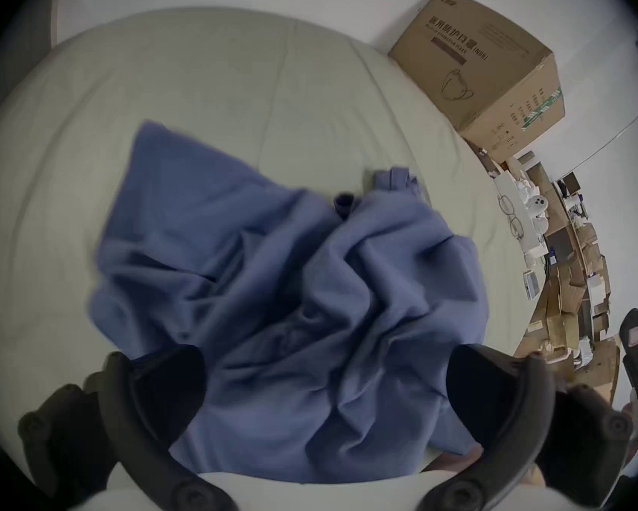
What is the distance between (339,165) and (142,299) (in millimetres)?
219

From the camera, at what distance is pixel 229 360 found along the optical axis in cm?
12.6

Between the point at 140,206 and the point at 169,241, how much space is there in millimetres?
36

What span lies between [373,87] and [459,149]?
298mm

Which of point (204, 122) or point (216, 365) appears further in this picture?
point (204, 122)

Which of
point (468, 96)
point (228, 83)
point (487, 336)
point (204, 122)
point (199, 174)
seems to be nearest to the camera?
point (199, 174)

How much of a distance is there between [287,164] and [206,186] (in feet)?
0.259

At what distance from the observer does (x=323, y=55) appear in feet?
1.141

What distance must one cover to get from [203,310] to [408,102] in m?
0.591

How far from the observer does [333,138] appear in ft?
0.763

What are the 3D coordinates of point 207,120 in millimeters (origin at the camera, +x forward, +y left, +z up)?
(171, 113, 134)

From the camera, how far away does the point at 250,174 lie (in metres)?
0.158

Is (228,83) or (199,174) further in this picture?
(228,83)

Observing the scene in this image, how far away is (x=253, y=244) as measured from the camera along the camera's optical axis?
155mm

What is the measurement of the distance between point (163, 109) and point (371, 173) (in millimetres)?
249

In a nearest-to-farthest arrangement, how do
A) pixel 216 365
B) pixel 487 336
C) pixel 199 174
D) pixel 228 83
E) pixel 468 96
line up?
pixel 216 365, pixel 199 174, pixel 228 83, pixel 487 336, pixel 468 96

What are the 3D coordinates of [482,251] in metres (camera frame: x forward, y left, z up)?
(0.306, -0.284, 0.005)

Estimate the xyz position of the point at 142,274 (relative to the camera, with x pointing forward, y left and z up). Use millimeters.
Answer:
(118, 123, -15)

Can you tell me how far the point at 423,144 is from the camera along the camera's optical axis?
1.129 ft

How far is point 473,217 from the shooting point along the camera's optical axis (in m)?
0.335

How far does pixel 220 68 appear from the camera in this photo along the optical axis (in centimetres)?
20.6

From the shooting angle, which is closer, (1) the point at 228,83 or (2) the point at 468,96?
(1) the point at 228,83

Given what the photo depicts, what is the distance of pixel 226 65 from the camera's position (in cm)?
21.3
